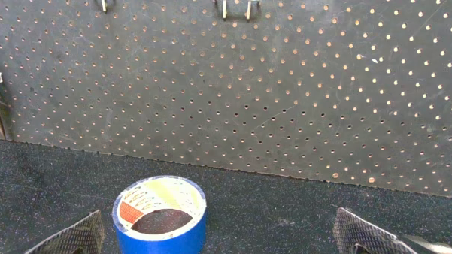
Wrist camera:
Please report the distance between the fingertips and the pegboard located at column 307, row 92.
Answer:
260 mm
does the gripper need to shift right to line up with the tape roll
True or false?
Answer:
false
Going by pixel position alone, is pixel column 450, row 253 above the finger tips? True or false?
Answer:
false
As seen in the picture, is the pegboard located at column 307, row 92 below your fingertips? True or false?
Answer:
false
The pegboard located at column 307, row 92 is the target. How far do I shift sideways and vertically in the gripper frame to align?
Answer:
right: 108 mm, down: 25 mm
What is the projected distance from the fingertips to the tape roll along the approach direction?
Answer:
76 mm
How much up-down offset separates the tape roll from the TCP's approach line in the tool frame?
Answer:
down: 106 mm
